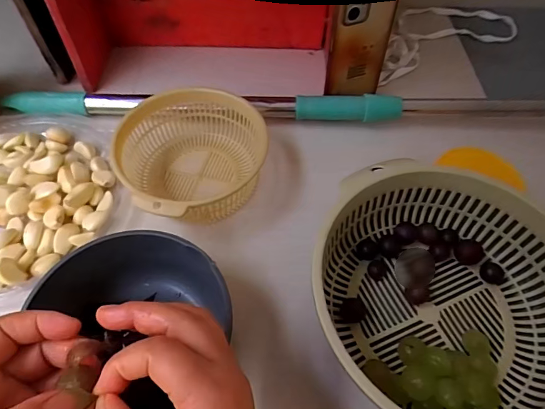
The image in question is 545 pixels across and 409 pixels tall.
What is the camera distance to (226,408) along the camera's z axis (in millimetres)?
196

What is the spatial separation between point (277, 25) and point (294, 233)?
12.54 inches

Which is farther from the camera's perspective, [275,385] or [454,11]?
[454,11]

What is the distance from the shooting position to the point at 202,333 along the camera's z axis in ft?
0.741

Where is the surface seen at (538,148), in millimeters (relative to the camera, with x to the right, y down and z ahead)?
(397, -83, 593)

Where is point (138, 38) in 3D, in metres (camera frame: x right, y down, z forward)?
(-0.189, -0.234, 0.562)

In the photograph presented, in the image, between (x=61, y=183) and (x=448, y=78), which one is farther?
(x=448, y=78)

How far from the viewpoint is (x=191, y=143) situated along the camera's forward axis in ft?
1.571

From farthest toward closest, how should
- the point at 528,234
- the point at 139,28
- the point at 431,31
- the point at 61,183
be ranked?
the point at 431,31, the point at 139,28, the point at 61,183, the point at 528,234

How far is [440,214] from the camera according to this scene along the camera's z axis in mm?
404

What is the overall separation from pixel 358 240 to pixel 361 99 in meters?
0.178

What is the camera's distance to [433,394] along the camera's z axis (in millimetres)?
300

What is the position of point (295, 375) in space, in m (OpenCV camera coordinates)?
(0.019, 0.146, 0.338)

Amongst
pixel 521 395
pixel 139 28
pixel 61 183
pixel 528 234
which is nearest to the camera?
pixel 521 395

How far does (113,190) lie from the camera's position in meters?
0.428

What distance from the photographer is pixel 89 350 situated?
22.0 centimetres

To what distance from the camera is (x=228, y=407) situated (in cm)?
19.7

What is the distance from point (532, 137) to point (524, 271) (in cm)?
31.0

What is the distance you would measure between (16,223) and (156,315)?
0.878 ft

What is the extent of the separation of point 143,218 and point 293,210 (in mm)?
159

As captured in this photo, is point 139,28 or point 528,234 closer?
point 528,234

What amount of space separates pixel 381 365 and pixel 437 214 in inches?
6.50

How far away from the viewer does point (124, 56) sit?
0.566 meters
